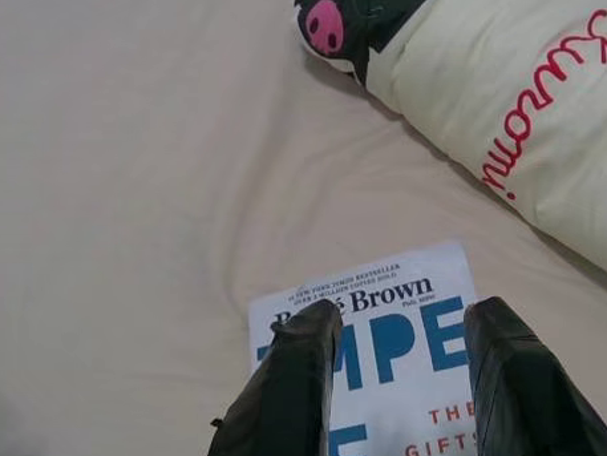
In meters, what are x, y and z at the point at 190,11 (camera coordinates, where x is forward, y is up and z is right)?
(0.570, 0.222, -0.115)

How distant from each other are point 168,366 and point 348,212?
163mm

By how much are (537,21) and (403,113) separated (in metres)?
0.116

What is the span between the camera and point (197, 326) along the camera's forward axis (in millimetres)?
358

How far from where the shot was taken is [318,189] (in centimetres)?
40.9

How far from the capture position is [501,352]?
0.261ft

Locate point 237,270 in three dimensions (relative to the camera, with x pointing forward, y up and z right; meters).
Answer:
(0.378, -0.030, -0.046)

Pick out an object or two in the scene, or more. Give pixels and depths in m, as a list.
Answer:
- cover [379, 344]: 0.306 m

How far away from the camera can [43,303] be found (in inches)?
15.24

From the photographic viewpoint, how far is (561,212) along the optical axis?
0.323 meters

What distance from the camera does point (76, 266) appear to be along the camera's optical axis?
40.1 cm

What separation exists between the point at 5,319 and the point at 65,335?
0.163 feet

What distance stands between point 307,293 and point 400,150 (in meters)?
0.147

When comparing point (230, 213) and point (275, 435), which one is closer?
point (275, 435)

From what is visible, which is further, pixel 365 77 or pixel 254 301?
pixel 365 77

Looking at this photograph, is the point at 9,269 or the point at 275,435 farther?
the point at 9,269

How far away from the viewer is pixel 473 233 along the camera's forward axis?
368 mm

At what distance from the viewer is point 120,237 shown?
1.350 ft
